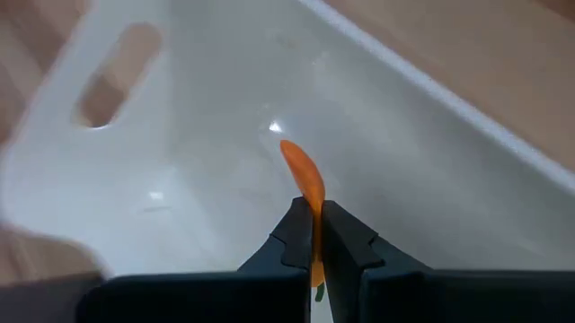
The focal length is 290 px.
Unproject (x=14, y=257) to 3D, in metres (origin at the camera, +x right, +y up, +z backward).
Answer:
(-0.238, -0.081, -0.247)

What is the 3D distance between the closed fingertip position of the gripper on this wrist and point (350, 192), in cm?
3.8

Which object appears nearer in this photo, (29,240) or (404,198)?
(404,198)

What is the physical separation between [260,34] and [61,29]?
7.82 inches

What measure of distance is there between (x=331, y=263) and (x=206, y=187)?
0.358 feet

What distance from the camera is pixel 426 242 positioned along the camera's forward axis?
0.13m

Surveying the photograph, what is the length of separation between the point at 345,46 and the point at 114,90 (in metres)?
0.17

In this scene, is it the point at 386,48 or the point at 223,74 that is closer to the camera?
the point at 386,48

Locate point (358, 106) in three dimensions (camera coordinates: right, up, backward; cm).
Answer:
(3.3, 2.8, -14.6)

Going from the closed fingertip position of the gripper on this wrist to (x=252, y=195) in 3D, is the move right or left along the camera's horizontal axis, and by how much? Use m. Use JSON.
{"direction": "left", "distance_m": 0.032}

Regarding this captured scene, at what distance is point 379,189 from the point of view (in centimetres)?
13.8

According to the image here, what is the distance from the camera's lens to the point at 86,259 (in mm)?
214

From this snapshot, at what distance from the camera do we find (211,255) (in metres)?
0.17

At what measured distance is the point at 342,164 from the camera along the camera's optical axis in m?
0.14

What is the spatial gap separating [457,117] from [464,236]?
0.05 m

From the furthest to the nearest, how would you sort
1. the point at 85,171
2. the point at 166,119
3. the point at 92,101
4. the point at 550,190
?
the point at 92,101 > the point at 166,119 > the point at 85,171 > the point at 550,190

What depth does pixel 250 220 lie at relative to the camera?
0.16 meters

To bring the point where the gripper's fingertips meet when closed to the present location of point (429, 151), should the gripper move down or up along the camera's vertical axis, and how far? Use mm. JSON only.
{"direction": "up", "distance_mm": 23}

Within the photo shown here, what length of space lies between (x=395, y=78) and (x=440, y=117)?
28mm

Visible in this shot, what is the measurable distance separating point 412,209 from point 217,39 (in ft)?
0.49

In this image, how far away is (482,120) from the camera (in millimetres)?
127

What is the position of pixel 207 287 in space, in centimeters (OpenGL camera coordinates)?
(-1.0, -1.5, -3.4)

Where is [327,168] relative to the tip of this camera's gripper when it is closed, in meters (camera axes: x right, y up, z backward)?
(0.007, 0.015, -0.039)

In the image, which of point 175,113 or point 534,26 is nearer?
point 534,26

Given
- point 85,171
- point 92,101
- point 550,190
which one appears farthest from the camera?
point 92,101

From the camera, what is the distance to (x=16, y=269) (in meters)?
0.24

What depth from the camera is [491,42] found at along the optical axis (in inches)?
5.05
